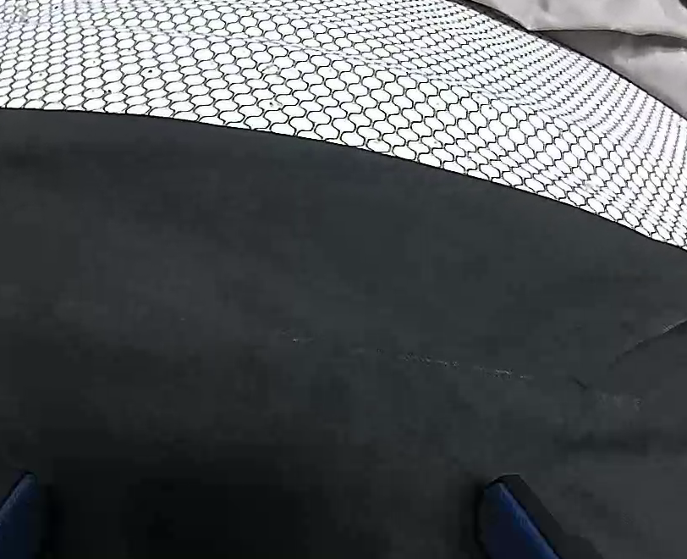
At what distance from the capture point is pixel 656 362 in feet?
0.532

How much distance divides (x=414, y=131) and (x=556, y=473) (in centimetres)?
16.4

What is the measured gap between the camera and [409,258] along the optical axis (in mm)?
164

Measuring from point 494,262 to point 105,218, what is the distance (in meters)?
0.127

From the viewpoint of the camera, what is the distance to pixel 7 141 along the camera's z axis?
0.167 m

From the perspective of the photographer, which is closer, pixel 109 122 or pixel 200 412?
pixel 200 412

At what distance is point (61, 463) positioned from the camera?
102 mm

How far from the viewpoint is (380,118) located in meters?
0.237

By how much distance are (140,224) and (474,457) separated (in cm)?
11.8

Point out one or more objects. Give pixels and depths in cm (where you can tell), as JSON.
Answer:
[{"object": "bed", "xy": [327, 33]}, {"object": "pants", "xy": [156, 279], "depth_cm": 14.1}]

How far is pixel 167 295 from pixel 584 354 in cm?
13.0

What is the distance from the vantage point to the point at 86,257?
140 mm

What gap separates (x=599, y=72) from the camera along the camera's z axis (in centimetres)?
37.2

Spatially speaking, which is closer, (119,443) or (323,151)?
(119,443)

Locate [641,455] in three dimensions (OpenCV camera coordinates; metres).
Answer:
(0.096, 0.051, 0.137)

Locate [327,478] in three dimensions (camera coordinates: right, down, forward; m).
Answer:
(-0.003, 0.046, 0.115)

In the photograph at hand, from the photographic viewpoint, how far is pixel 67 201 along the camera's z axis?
152 millimetres

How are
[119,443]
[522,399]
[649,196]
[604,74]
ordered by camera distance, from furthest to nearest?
1. [604,74]
2. [649,196]
3. [522,399]
4. [119,443]
